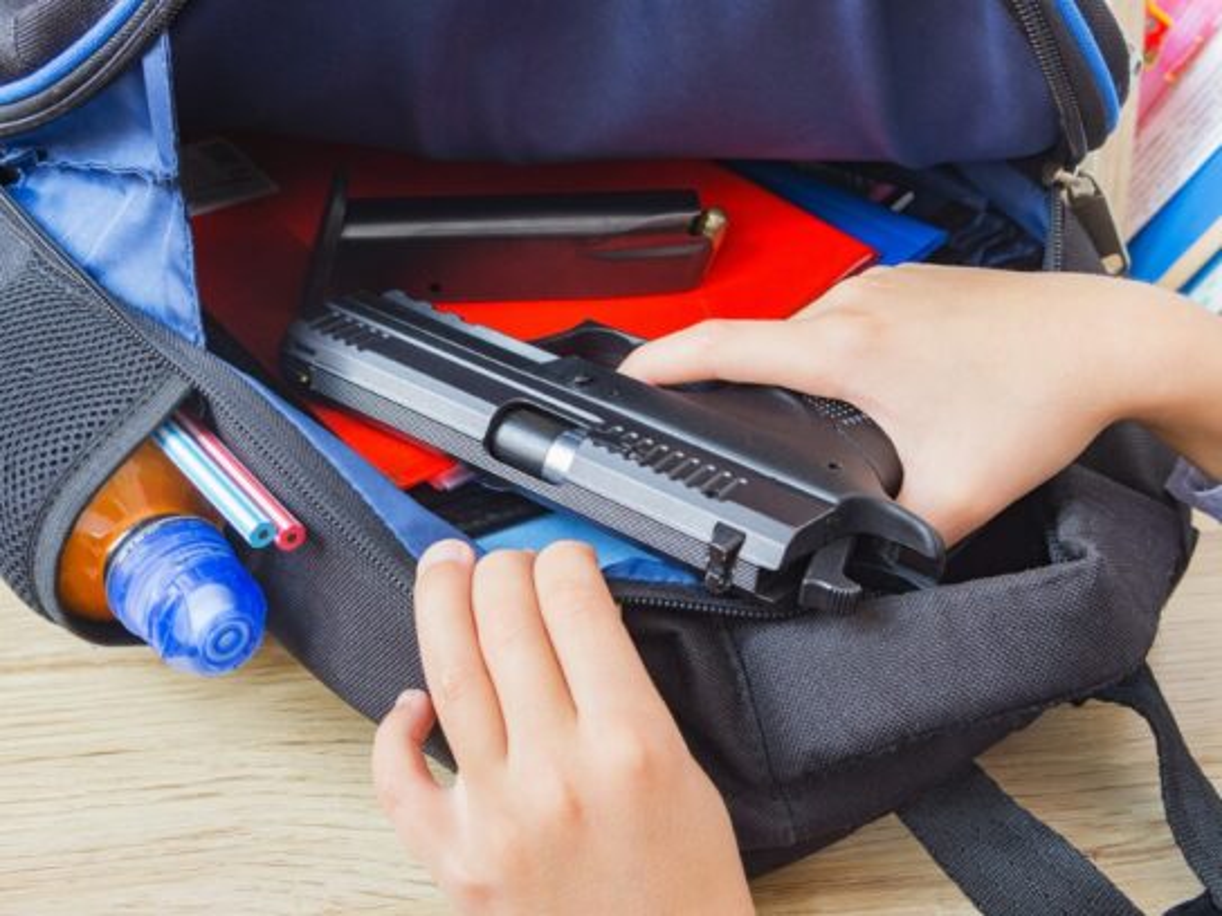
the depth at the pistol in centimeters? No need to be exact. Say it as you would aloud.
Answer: Sixty-six centimetres
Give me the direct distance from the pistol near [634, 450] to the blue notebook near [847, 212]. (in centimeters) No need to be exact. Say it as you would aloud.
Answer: Twenty centimetres
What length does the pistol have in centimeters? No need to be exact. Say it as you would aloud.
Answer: Nineteen centimetres
